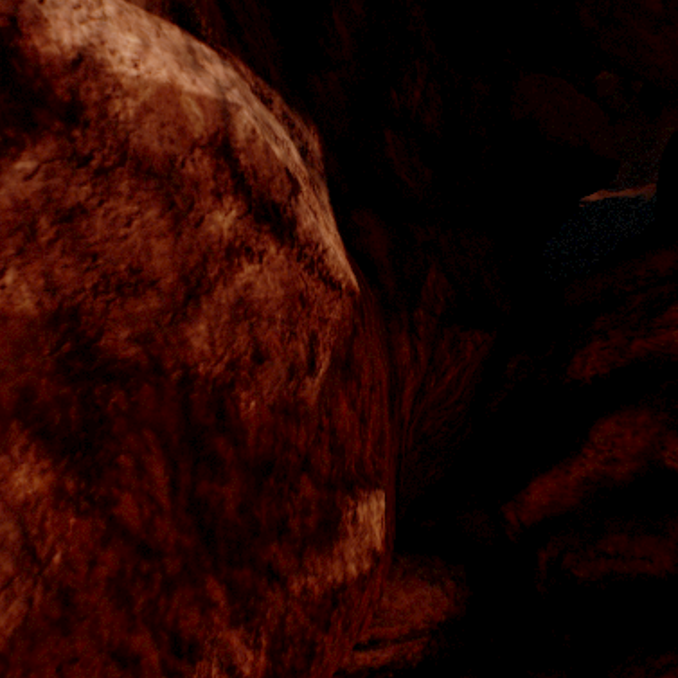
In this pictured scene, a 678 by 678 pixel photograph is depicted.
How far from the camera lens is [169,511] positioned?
2.89 metres

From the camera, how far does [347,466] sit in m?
4.28

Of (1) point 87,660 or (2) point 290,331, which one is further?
(2) point 290,331

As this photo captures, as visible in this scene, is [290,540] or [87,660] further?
[290,540]

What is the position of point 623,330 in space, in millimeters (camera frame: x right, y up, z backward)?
(3449, 112, -6859)

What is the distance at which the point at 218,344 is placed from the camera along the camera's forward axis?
3126 mm

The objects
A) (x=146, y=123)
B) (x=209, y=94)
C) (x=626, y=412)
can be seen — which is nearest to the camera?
(x=146, y=123)

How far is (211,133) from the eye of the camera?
3.32m

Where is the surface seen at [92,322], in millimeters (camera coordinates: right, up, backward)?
(-1073, 73, -2551)

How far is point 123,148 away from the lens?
2.80 metres

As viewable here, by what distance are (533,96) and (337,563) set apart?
479 inches

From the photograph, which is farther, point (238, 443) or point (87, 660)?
point (238, 443)

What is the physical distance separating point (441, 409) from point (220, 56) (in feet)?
15.6

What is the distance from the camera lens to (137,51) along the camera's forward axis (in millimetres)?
3072

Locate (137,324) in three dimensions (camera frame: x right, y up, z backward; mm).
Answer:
(-940, 69, -2730)

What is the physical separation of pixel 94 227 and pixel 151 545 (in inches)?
59.6

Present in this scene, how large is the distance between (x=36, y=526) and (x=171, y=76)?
236 centimetres

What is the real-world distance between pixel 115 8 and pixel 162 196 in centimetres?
116

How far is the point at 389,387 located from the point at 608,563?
4032mm

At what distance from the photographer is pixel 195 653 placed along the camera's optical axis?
3.06 metres

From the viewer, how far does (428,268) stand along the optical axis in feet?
20.0

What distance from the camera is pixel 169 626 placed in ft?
9.67

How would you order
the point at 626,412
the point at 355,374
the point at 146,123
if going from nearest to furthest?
the point at 146,123, the point at 355,374, the point at 626,412
